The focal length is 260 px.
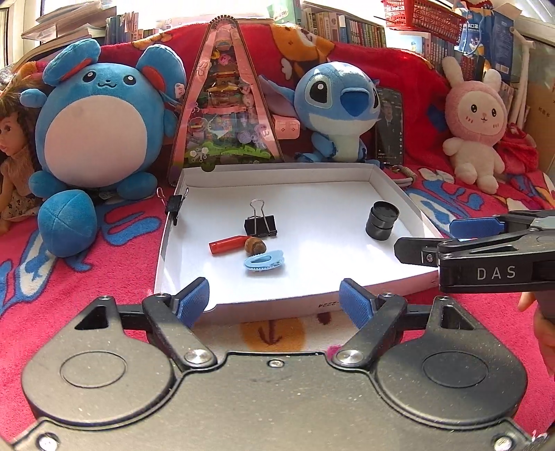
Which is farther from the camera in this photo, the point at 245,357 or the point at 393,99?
the point at 393,99

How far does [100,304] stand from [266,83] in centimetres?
39.6

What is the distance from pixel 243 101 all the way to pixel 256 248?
0.209 metres

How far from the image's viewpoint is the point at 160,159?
35.2cm

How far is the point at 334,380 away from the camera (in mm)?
51

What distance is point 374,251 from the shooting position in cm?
28.1

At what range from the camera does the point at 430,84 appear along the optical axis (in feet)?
1.425

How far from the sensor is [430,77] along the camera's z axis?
16.66 inches

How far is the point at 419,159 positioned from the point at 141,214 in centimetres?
53.8

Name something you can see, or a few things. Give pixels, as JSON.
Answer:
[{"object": "red basket", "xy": [426, 15]}]

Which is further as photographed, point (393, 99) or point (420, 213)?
point (393, 99)

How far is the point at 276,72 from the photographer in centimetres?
39.7

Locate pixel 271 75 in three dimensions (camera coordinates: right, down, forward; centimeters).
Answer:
(-0.8, -24.5, 39.6)

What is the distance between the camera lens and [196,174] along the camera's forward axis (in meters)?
0.350

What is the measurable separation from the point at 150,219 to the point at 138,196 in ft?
0.191

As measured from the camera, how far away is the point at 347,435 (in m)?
0.034

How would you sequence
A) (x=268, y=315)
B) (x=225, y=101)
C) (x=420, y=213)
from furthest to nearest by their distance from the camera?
(x=225, y=101), (x=420, y=213), (x=268, y=315)

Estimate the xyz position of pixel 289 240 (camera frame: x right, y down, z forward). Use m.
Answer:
(0.015, 0.024, 0.286)
